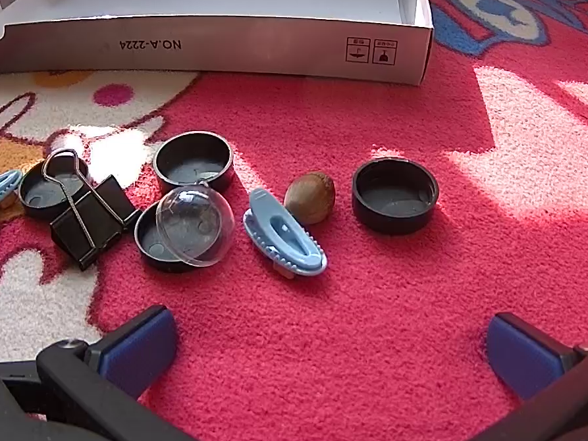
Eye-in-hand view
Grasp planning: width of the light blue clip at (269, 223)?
About 1.6 cm.
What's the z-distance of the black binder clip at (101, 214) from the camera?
About 17.4 cm.
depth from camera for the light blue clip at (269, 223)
About 17.3 cm.
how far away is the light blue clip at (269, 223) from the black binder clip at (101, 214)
About 6.7 cm.
